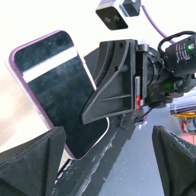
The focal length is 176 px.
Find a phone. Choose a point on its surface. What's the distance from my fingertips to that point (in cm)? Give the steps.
Where the fingertips would meet: at (109, 129), depth ≈ 14.8 cm
Phone: at (59, 90), depth ≈ 18.8 cm
Forward = object depth − fingertip depth = 18.8 − 14.8 = 4.0 cm
Right of the fingertips ≈ -5.5 cm
Down from the fingertips ≈ -3.5 cm
Distance = √(forward² + right² + down²) = √(4.0² + (-5.5)² + (-3.5)²) = 7.6 cm
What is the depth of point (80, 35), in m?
0.455
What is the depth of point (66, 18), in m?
0.425
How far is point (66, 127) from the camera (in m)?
0.199
